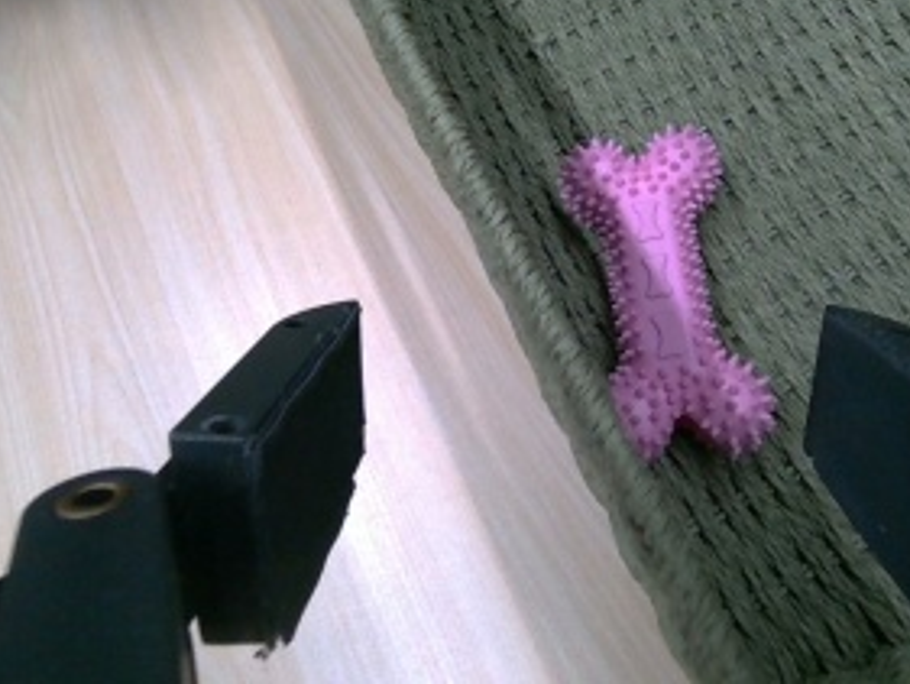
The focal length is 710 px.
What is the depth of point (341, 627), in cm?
24.2
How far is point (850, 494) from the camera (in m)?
0.09
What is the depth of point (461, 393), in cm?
26.3
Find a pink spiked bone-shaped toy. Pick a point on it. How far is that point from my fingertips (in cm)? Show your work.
Where the fingertips would meet: pixel (572, 335), depth: about 11.2 cm
Pink spiked bone-shaped toy: pixel (636, 199), depth: about 24.5 cm
Ahead = object depth - fingertip depth = 24.5 - 11.2 = 13.3 cm
Right of the fingertips: about 3.3 cm
Down from the fingertips: about -4.0 cm
Distance = sqrt(ahead^2 + right^2 + down^2) = sqrt(13.3^2 + 3.3^2 + (-4.0)^2) = 14.3 cm
